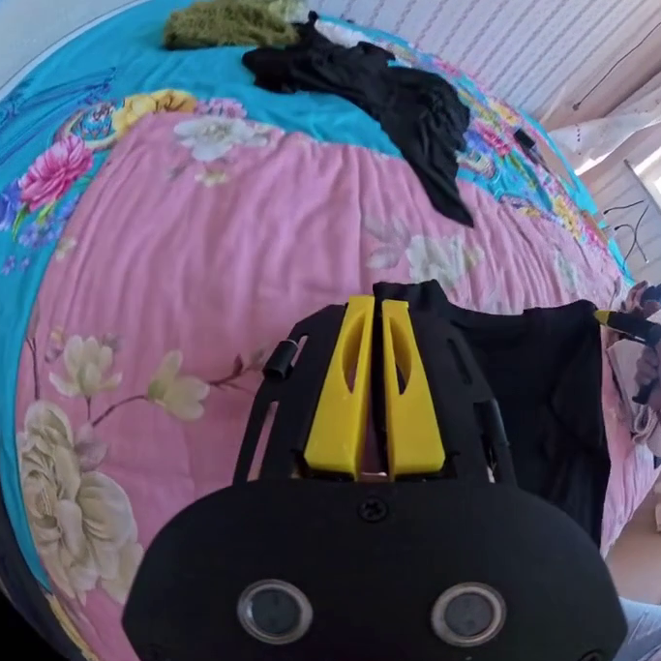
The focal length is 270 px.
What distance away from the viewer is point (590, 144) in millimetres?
1053

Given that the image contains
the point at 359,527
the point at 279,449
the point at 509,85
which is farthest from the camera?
the point at 509,85

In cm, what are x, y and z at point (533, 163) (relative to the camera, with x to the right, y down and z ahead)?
(80.7, -67.3, 75.7)

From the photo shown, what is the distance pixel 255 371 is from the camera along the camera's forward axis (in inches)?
10.39

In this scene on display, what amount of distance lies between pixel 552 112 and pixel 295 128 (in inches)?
85.71

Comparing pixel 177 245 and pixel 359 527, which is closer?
pixel 359 527

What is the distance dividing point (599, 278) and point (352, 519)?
3.607 feet

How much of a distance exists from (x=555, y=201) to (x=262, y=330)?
43.17 inches

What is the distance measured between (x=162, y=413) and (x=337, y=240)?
28.0 centimetres

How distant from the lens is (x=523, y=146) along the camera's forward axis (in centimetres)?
78.1

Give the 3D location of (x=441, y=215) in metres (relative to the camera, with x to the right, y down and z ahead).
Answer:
(0.197, -0.207, 0.432)

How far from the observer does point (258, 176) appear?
33.2 centimetres

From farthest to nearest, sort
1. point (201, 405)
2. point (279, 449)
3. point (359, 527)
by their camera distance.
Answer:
point (201, 405) → point (279, 449) → point (359, 527)

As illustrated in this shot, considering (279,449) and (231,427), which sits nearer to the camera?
(279,449)

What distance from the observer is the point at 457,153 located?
55.9 cm

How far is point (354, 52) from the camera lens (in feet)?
1.705

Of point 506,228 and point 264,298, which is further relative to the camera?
point 506,228

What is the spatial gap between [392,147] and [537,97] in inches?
73.19

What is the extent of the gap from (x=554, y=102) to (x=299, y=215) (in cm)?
226.3

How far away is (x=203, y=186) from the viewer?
0.306 metres

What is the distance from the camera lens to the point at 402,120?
499 millimetres

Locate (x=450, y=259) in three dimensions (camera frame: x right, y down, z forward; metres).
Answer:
(0.191, -0.112, 0.397)

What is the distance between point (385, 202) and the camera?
0.393 m
